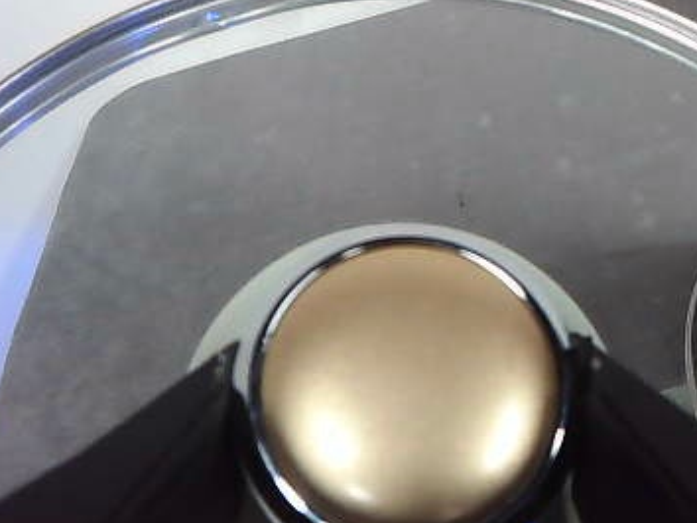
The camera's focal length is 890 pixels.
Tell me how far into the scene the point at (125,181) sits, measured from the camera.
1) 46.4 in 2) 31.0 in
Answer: 2)
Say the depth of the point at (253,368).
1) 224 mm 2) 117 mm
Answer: 2)
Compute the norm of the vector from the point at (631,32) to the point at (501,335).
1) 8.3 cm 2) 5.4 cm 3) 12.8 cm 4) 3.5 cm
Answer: 1)
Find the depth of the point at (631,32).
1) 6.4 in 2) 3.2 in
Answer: 1)
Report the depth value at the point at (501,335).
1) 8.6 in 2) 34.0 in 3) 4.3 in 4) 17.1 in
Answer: 3)
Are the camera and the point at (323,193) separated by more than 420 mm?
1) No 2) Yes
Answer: 2)
